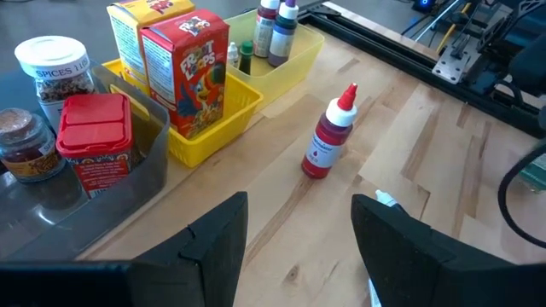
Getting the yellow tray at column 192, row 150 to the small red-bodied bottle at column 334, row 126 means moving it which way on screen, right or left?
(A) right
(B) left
(A) right
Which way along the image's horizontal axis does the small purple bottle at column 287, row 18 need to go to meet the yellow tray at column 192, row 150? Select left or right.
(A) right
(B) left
(B) left
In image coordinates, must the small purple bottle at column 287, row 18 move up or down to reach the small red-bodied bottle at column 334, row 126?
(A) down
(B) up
(A) down
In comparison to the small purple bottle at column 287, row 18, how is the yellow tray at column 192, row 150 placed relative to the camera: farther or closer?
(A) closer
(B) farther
(A) closer
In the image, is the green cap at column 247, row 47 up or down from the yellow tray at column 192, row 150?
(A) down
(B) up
(B) up
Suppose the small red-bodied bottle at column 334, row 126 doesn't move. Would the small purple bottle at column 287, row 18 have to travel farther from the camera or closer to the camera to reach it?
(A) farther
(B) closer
(B) closer
